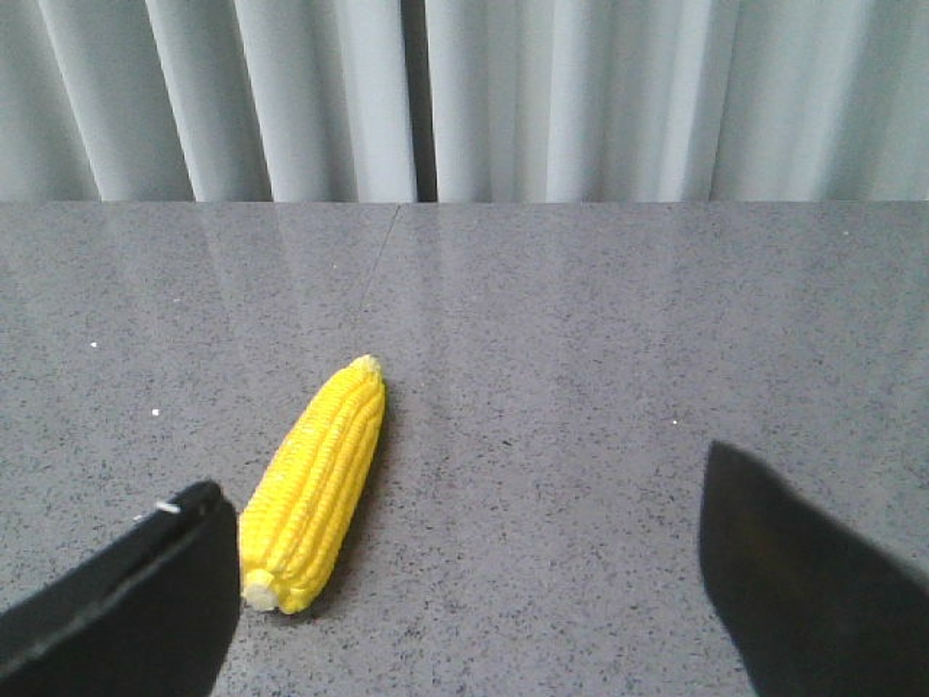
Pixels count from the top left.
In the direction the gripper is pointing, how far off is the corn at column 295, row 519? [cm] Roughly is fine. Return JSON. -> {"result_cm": 18}
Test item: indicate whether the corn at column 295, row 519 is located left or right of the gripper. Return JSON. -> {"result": "left"}
